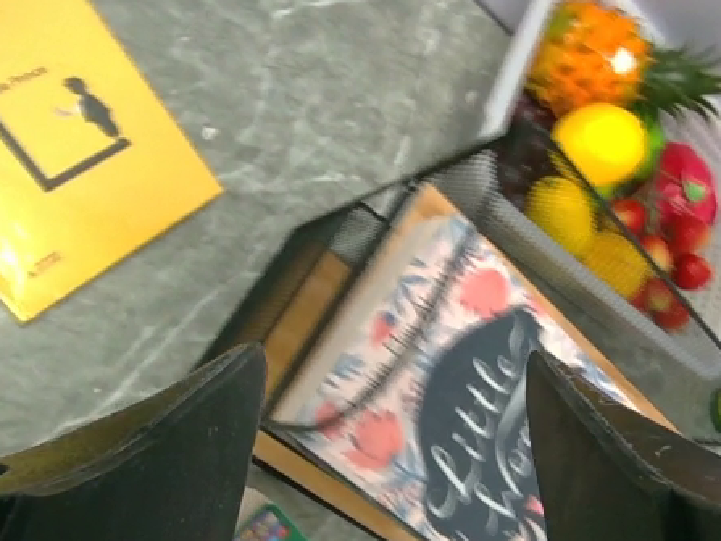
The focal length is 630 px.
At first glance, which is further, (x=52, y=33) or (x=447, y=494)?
(x=52, y=33)

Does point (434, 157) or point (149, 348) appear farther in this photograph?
point (434, 157)

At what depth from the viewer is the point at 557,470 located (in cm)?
11.3

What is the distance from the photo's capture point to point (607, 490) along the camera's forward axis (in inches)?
3.26

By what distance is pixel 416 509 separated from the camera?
0.289 m

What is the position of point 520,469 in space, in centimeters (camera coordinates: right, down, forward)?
(8.3, 10.3, 32.0)

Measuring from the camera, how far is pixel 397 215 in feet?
1.109

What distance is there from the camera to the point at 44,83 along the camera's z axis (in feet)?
1.315

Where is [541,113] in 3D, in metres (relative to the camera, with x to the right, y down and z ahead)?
(0.155, -0.134, 0.533)

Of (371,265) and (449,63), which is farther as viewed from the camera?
(449,63)

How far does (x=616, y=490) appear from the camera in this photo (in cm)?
7.9

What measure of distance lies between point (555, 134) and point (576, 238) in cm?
8.8

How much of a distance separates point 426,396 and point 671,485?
0.229 m

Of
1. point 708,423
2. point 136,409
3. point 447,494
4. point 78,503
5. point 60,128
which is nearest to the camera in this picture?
point 78,503

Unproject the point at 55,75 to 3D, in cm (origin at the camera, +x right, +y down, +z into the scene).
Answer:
(-18.5, -11.9, 40.4)

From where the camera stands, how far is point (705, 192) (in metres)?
0.595

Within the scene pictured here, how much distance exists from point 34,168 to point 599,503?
39.2 centimetres

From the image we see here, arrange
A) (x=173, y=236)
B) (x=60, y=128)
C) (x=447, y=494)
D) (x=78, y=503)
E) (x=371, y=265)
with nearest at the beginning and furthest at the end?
(x=78, y=503) < (x=447, y=494) < (x=371, y=265) < (x=60, y=128) < (x=173, y=236)

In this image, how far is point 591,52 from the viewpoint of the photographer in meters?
0.504

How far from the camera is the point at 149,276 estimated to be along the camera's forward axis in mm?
431

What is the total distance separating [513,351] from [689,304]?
1.210 feet

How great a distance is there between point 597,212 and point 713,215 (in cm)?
16.7

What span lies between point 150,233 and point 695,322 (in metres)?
0.504
